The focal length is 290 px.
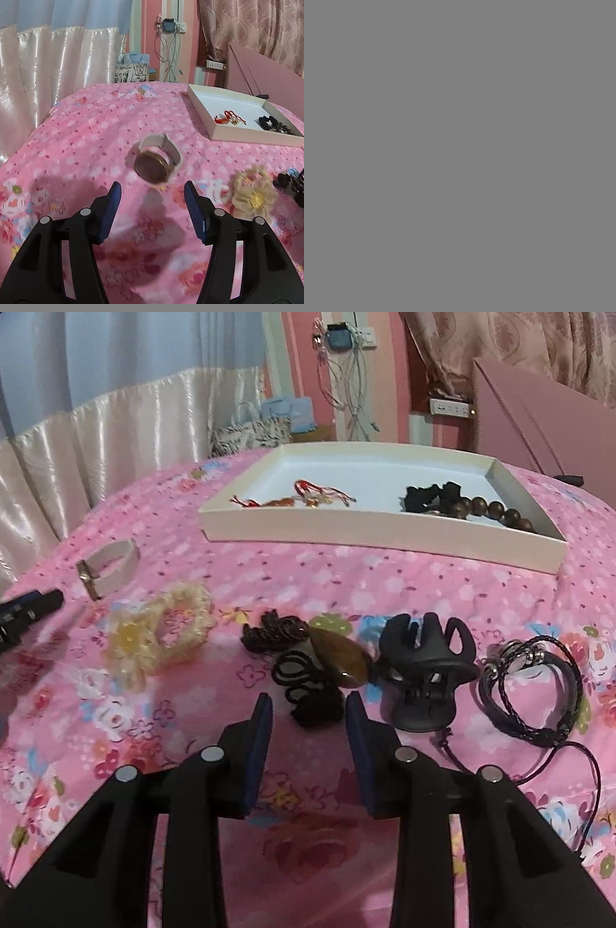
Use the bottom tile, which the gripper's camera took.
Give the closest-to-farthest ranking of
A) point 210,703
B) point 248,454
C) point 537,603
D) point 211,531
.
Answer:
point 210,703 → point 537,603 → point 211,531 → point 248,454

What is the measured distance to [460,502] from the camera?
0.770 feet

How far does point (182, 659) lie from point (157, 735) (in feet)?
0.163

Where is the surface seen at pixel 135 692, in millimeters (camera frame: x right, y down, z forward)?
(-105, 43, 151)

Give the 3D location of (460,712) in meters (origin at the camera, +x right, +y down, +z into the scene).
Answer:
(0.074, 0.045, 0.124)

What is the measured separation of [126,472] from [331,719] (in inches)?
27.21

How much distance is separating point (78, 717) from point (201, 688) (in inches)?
3.80

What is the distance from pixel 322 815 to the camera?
0.097 m

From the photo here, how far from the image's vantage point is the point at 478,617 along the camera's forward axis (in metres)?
0.163

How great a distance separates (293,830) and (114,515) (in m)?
0.473

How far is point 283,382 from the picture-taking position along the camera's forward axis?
2.832 feet

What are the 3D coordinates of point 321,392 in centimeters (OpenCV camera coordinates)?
(5.1, -87.3, 87.5)

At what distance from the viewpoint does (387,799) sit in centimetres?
5.8

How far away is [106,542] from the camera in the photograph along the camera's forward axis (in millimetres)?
299

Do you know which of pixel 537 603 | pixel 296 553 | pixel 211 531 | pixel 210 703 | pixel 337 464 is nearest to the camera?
pixel 210 703

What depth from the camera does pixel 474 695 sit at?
12.9cm

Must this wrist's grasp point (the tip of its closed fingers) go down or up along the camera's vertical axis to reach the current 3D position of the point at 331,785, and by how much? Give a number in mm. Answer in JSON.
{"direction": "down", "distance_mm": 30}

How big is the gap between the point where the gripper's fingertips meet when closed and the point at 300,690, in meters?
0.010

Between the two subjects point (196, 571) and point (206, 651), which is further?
point (196, 571)

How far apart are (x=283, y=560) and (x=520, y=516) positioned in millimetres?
242

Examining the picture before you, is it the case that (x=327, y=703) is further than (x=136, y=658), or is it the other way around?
(x=136, y=658)

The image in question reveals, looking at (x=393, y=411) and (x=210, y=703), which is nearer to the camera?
(x=210, y=703)

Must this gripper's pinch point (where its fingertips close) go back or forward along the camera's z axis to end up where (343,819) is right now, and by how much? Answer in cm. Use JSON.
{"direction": "back", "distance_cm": 3.4}

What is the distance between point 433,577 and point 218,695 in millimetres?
162

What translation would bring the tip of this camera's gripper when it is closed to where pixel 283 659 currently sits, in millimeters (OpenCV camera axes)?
(-13, -18, 17)

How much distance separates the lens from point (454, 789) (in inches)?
2.30

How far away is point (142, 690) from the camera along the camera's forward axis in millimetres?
151
